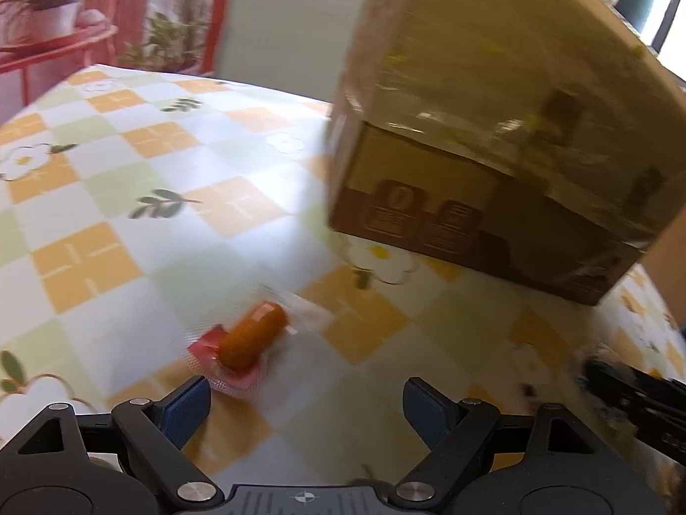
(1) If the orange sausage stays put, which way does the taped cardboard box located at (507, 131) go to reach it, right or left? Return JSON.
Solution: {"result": "left"}
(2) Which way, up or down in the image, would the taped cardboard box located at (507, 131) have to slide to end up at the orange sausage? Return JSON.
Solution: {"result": "down"}
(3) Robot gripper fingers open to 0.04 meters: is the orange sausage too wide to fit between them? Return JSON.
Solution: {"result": false}
